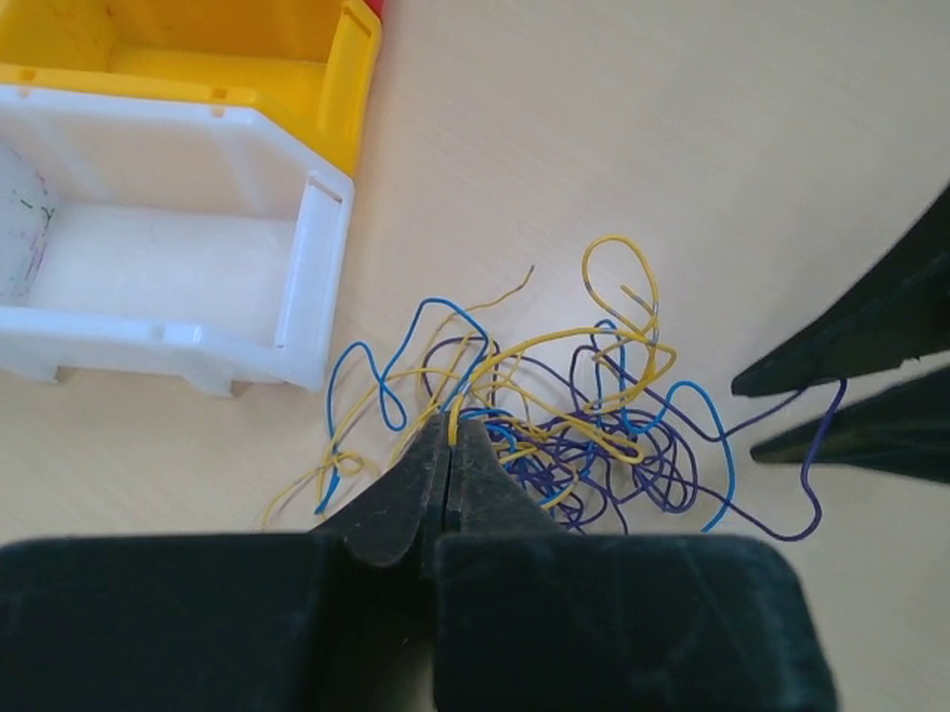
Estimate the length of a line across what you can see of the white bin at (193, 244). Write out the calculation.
Real size ~ 12.9 cm
Opposite edges: (158, 373), (179, 102)
Size in pixels = sqrt((179 - 158)**2 + (373 - 102)**2) = 272 px
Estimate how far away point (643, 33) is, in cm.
41.4
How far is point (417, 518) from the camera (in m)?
0.082
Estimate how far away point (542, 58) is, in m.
0.399
